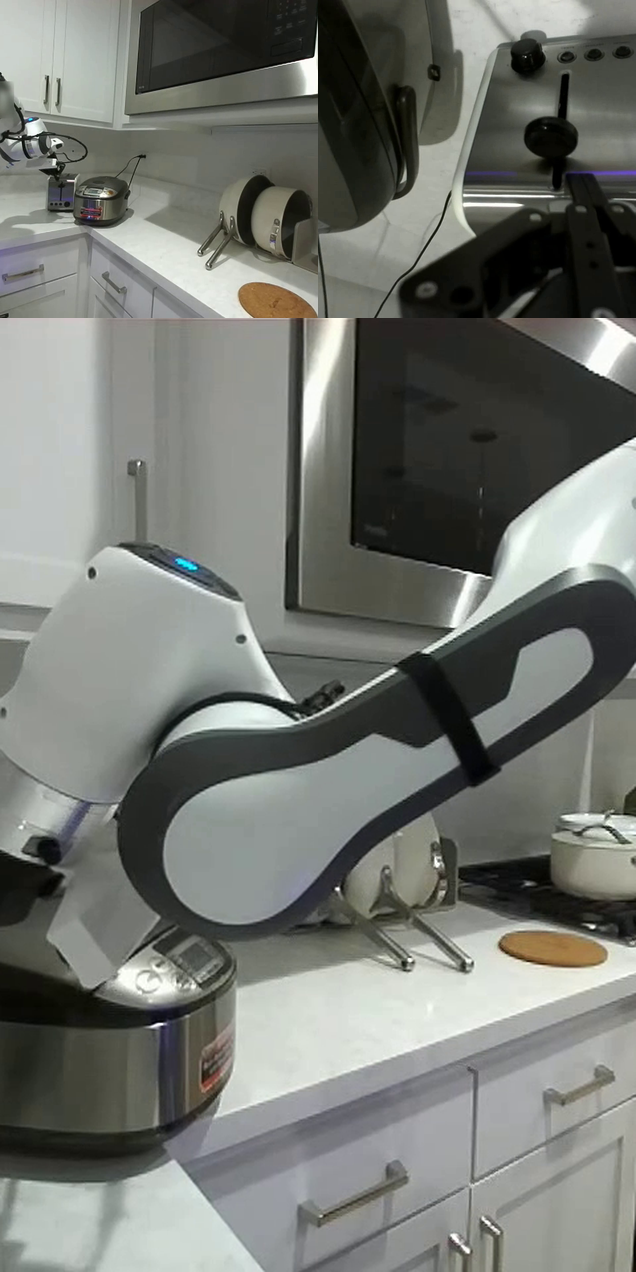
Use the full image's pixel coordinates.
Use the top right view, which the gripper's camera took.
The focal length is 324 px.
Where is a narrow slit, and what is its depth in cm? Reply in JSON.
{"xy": [563, 95], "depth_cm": 25.1}
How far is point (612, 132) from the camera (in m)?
0.215
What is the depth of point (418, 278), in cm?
9.0
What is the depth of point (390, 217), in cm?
78.4
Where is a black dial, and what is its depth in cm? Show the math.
Location: (527, 55)
Edge pixels: (527, 38), (528, 74)
Apparent size = √((528 − 527)² + (74 − 38)²) = 36 px
True size ≈ 2.9 cm
Distance from the camera = focal length × true size / apparent size = 324 × 2.9 / 36 = 26.1 cm
